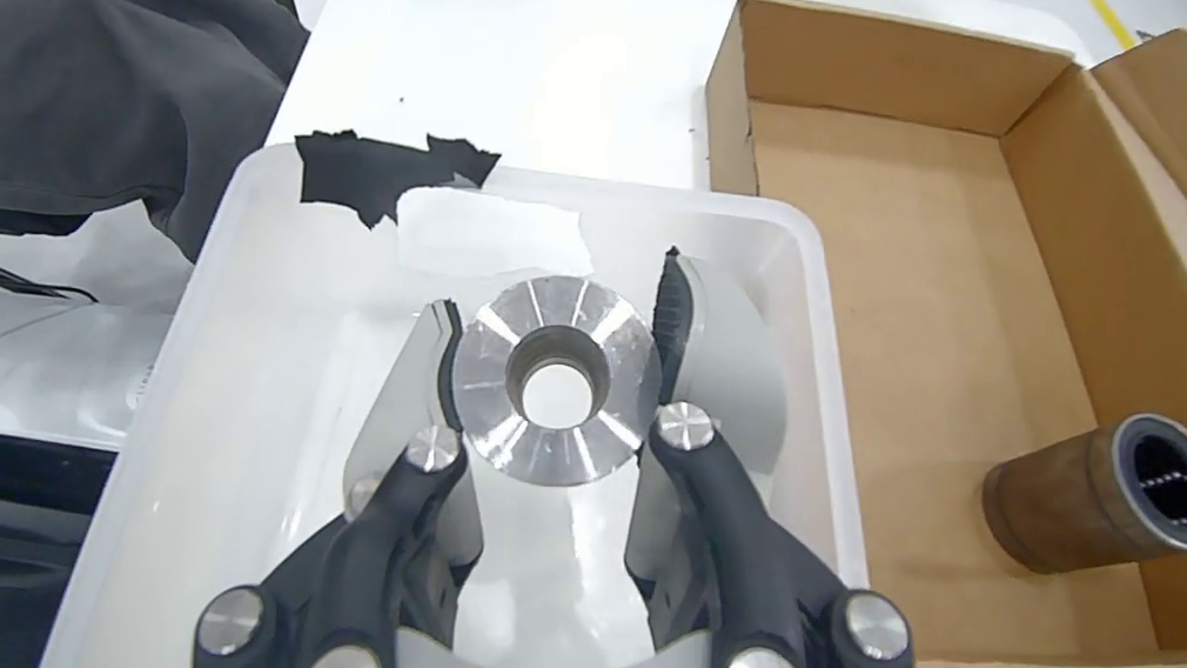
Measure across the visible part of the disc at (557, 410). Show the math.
Actual size ≈ 4.2 cm
Edges: (557, 275), (557, 486)
Size in pixels = 486 - 275 = 211 px
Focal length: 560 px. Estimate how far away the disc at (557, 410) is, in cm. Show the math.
Distance = focal length * actual size / size in pixels = 560 * 4.2 / 211 = 11.1 cm
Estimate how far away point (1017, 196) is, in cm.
34.2
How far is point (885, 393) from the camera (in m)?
0.270
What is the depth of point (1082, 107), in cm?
30.7
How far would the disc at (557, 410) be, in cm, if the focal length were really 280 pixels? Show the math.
Distance = focal length * actual size / size in pixels = 280 * 4.2 / 211 = 5.6 cm
